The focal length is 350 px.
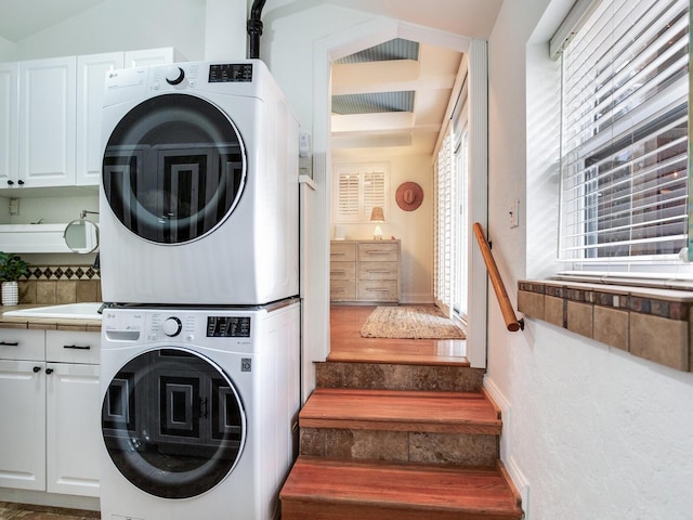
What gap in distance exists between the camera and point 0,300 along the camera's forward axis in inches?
94.2

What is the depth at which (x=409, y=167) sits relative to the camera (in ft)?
19.6

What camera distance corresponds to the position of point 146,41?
8.04ft

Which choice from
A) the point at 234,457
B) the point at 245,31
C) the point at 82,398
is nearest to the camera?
the point at 234,457

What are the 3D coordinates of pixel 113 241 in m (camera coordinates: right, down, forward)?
(-0.94, -0.08, 1.42)

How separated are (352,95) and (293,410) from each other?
12.2ft

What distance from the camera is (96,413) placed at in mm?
1755

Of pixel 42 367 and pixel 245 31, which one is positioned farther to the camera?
pixel 245 31

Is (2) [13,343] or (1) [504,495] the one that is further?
(2) [13,343]

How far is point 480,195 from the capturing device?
2059 millimetres

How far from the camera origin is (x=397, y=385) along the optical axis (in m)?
2.13

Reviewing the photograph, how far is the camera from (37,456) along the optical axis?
1.77 meters

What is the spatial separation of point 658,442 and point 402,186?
5.50 metres

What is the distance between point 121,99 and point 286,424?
1583 millimetres

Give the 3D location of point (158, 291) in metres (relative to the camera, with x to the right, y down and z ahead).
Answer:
(-0.75, 0.13, 1.40)

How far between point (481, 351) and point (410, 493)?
88cm

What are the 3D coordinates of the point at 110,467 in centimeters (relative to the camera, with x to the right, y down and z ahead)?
(-94, 83, 140)

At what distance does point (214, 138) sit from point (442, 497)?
1740mm

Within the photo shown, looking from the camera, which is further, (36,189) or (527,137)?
(36,189)

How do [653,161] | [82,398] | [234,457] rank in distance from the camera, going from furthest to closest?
[82,398], [234,457], [653,161]

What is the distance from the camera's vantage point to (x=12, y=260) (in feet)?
7.85

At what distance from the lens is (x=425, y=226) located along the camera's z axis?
19.3 feet

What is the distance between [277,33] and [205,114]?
3.84 ft
